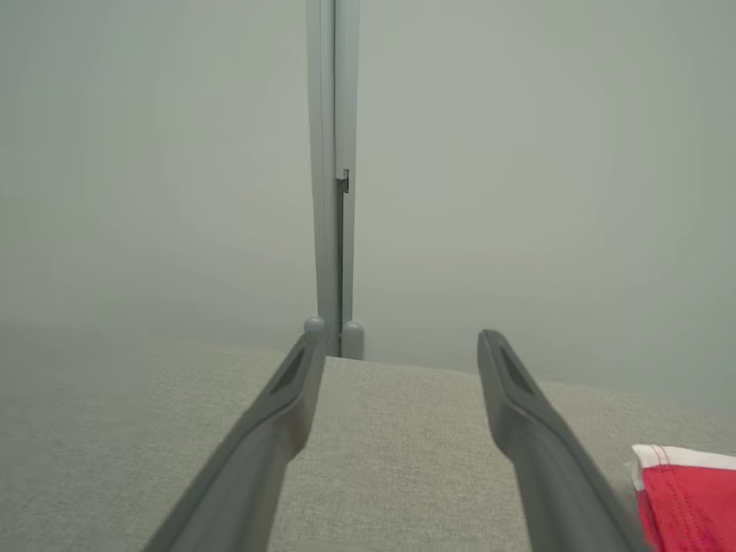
Which is nearer to the camera, would you say: the spot at (373, 469) or the spot at (376, 146)?
spot at (373, 469)
How much is the distance from the spot at (417, 41) to the spot at (426, 179), in centimetres? Roughly is fine. Digits only.
17
Range to the spot at (426, 179), in centimetres? Roughly is fine. Digits only.
56
Distance of the spot at (685, 228) from the lens, in centimetres? Roughly is fine. Digits only.
51
Along the viewing direction, how far away is the spot at (543, 138), in centimetres? Roughly is fine. Digits only.
51
How far is the spot at (417, 41) from me, looking through this camera, in centimetres? Roughly is fine. Digits only.
50
Say whether the spot at (550, 47) is located less than 20 centimetres from the camera that shot this.
Nope
